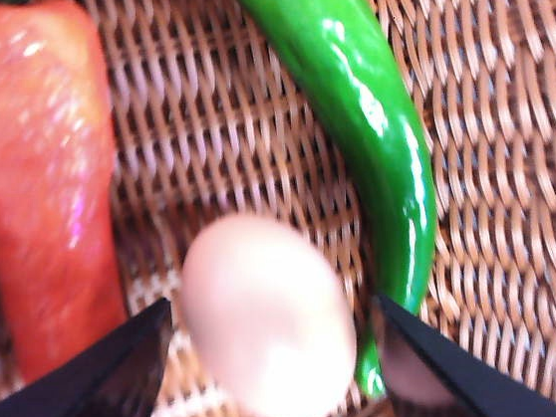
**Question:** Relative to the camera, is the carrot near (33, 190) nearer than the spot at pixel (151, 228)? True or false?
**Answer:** True

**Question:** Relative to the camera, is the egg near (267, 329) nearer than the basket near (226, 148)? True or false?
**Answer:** True

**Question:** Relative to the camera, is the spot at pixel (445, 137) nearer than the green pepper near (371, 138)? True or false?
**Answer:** False

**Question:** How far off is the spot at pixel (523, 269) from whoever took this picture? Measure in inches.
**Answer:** 5.8 in

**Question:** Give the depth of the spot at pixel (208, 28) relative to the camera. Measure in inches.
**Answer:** 5.5 in

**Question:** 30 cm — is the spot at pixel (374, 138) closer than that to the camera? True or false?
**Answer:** True

